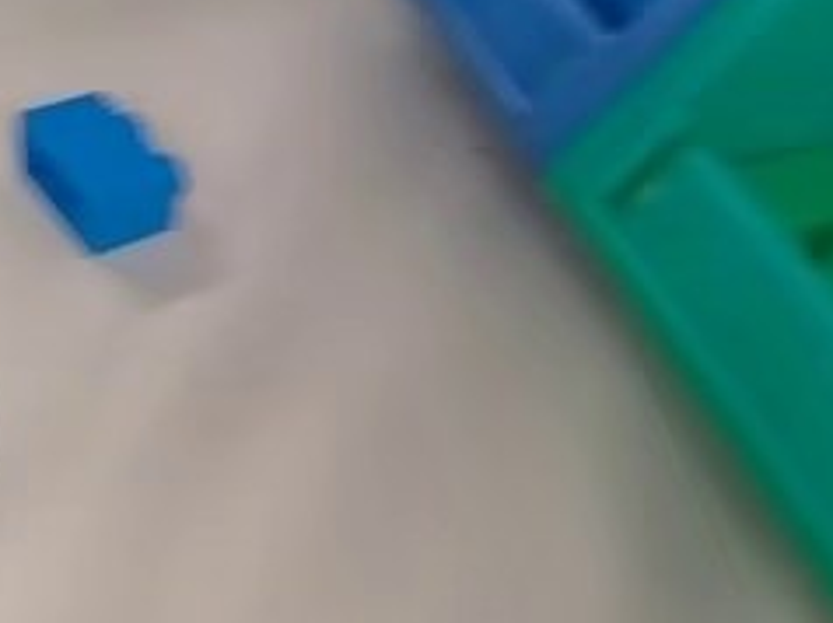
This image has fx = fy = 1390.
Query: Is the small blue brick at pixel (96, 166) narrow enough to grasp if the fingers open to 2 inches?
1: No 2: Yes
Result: 2
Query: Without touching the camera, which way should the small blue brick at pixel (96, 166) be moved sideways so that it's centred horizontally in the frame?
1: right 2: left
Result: 1
